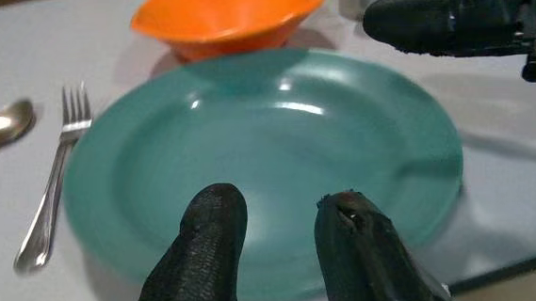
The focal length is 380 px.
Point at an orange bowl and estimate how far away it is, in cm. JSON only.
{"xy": [250, 17], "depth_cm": 40.5}
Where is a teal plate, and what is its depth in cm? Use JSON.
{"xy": [292, 125], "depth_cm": 27.1}
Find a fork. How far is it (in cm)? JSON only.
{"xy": [32, 257], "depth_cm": 22.1}
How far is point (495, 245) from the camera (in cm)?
19.0
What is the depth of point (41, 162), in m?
0.29
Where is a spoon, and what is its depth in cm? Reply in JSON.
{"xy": [9, 122], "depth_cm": 31.8}
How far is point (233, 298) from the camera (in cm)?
7.0
